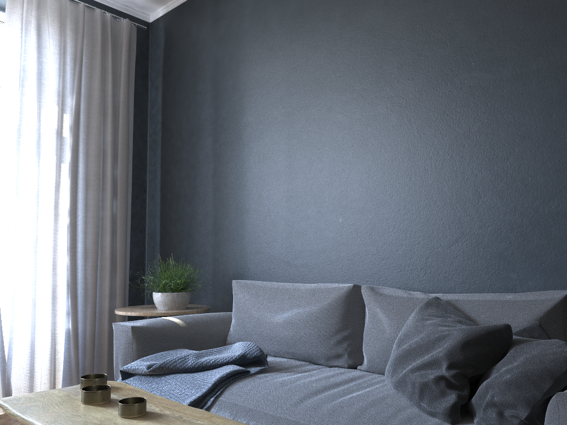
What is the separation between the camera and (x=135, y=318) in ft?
12.9

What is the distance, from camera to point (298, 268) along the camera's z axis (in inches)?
114

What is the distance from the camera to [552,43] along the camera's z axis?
6.65 ft

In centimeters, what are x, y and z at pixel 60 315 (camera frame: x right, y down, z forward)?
(-149, 64, 328)

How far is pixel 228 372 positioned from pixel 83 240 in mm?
1937

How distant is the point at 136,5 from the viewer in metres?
4.02

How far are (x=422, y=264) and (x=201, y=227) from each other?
5.70 ft

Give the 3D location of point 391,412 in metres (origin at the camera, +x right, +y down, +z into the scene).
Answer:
(0.35, 0.62, 1.58)

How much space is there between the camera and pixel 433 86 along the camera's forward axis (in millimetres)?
2377

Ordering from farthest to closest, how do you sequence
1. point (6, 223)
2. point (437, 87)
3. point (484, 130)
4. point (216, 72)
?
point (216, 72), point (6, 223), point (437, 87), point (484, 130)

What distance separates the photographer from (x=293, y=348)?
7.75 ft

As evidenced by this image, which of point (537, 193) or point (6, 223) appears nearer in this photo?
point (537, 193)

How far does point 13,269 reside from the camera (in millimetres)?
3088

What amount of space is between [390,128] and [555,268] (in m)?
1.02

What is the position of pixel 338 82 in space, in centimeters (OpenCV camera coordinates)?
(31, -78, 277)

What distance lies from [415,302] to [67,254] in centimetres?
245

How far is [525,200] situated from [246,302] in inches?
57.0

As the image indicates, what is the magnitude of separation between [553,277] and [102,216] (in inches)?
114

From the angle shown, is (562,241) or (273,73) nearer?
(562,241)

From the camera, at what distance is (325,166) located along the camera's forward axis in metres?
2.80

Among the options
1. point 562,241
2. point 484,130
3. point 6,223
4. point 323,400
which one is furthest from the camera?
point 6,223

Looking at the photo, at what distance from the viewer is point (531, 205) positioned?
6.71 ft
